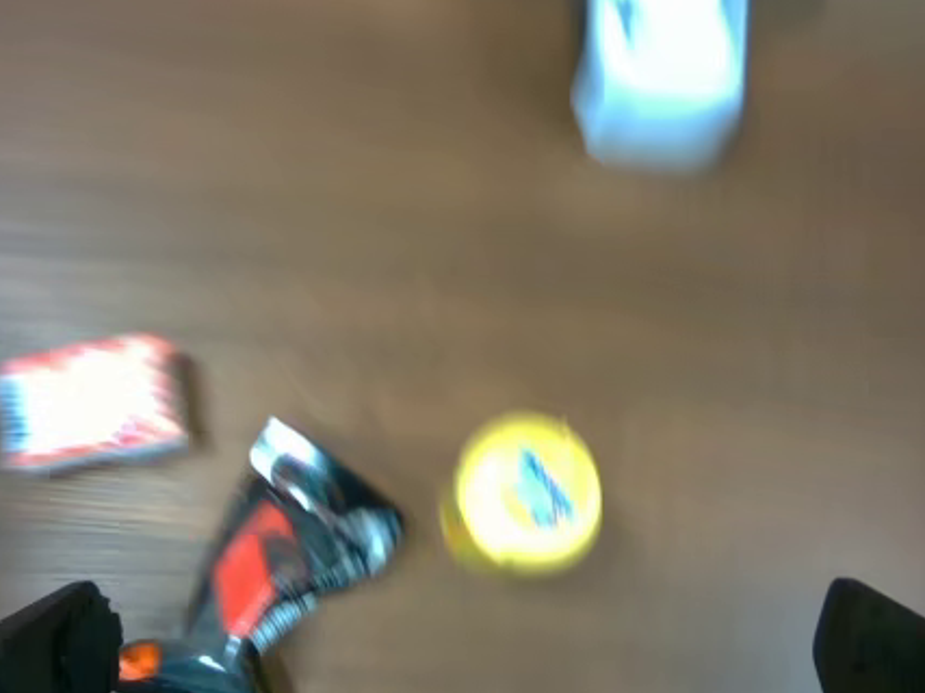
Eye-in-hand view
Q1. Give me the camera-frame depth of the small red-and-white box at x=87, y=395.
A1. approx. 31.9 cm

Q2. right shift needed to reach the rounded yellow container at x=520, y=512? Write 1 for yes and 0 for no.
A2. 1

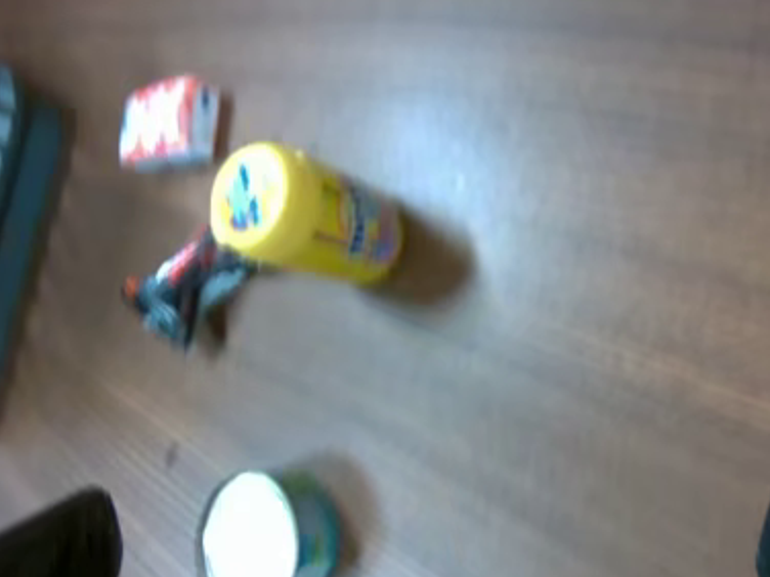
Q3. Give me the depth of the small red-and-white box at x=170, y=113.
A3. approx. 45.4 cm

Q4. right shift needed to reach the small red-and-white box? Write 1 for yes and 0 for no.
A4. 0

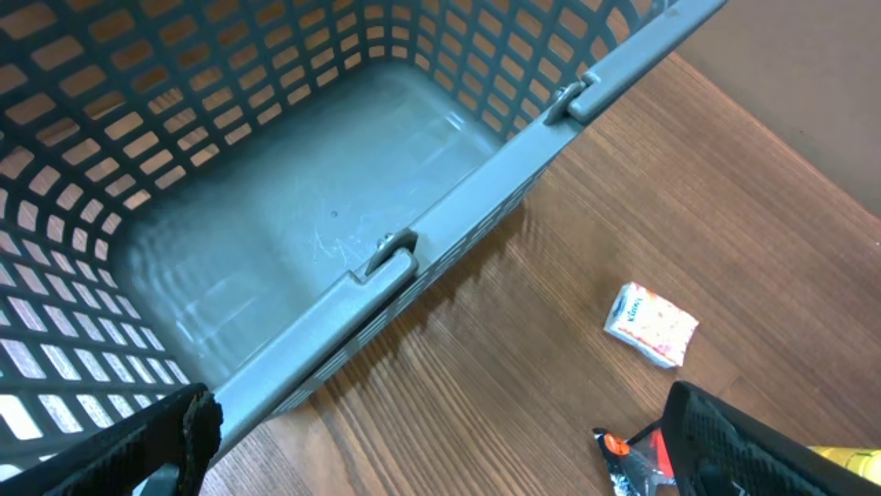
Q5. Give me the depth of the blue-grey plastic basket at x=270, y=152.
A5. approx. 44.1 cm

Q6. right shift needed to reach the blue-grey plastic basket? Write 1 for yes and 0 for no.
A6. 0

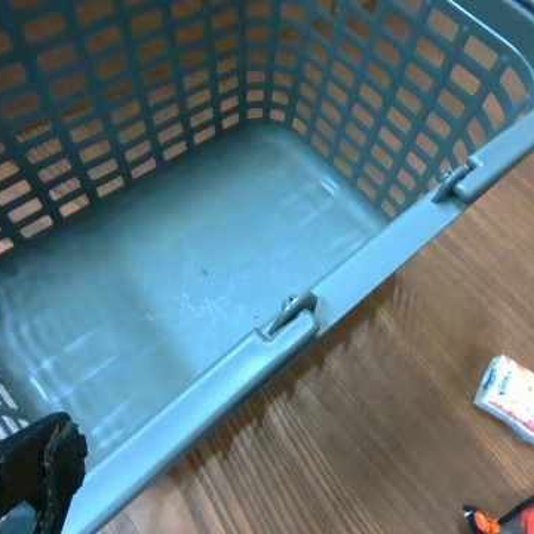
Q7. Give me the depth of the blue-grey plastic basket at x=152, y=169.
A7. approx. 47.1 cm

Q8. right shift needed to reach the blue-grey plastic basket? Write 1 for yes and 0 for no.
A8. 0

